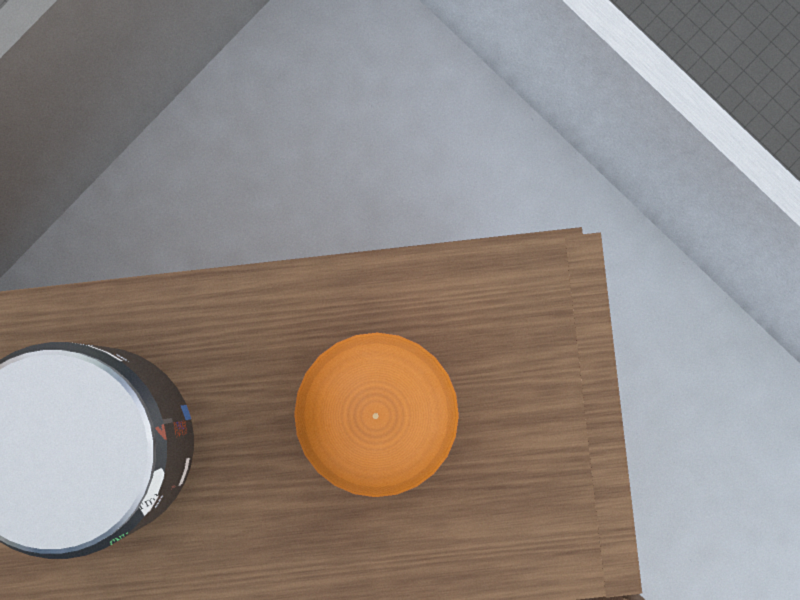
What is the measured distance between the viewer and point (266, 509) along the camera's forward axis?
101.6 centimetres

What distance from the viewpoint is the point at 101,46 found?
143.8 centimetres

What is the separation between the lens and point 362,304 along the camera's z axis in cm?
102.0

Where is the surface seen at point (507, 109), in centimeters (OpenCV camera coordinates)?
(8.9, -15.8, 179.3)

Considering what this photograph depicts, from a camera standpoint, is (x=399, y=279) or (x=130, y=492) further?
(x=399, y=279)

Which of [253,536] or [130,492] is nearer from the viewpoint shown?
[130,492]

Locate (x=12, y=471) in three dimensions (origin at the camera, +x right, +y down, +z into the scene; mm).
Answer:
(-157, 69, 873)

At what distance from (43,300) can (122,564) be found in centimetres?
13.0

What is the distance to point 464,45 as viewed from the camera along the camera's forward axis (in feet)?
5.890

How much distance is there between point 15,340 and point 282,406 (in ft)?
0.427

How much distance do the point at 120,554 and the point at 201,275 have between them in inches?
5.39

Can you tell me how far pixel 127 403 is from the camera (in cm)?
87.4

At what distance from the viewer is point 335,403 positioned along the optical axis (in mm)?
953

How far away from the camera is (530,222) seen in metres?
1.790

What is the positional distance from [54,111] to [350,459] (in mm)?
597

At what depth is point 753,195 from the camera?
1368 mm

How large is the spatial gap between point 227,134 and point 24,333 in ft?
2.588

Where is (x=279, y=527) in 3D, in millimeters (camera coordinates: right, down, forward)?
(-57, 107, 1016)

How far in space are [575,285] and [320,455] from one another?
0.152 m

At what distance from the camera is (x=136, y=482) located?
0.873m
